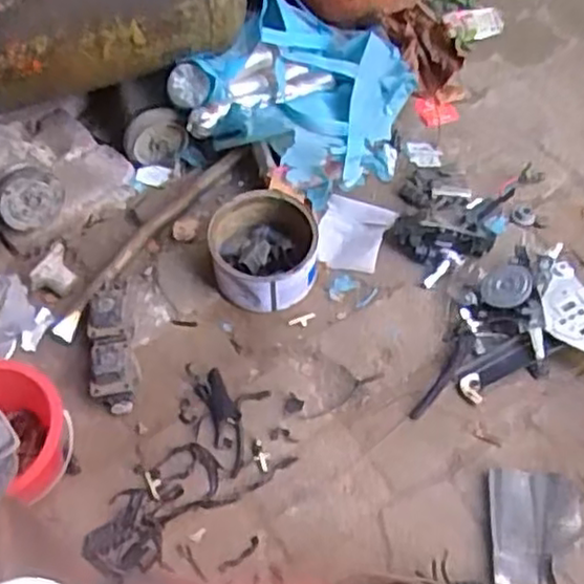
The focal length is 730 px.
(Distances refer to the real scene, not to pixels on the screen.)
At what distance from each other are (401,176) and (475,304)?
263 millimetres

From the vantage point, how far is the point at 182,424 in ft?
3.12

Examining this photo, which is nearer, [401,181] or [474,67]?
[401,181]

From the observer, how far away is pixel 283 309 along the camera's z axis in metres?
1.04

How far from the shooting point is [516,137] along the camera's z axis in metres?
1.20

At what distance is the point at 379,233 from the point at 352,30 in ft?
1.29

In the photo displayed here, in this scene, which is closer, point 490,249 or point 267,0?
point 490,249

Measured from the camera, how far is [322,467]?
917 millimetres

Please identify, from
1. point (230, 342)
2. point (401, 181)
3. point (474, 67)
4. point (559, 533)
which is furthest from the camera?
point (474, 67)

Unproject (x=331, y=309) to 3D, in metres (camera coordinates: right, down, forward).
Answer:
(0.056, 0.025, 1.045)

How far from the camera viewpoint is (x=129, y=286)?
1036 millimetres

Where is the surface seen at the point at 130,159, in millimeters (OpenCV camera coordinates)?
(-263, -215, 1183)

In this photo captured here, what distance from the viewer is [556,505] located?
0.86 metres

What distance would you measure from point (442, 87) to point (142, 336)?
66.5cm

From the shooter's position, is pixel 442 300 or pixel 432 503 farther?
pixel 442 300

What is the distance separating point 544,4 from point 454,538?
988mm

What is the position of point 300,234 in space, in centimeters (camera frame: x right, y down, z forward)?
(1.1, -8.2, 103.8)

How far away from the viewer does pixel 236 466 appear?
92.1cm

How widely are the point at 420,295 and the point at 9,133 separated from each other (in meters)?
0.65

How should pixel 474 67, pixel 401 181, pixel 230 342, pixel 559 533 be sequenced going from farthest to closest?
1. pixel 474 67
2. pixel 401 181
3. pixel 230 342
4. pixel 559 533

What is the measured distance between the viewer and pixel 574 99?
1.24 metres

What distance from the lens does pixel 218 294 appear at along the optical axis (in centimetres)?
106.2

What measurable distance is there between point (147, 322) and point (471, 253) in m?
0.48
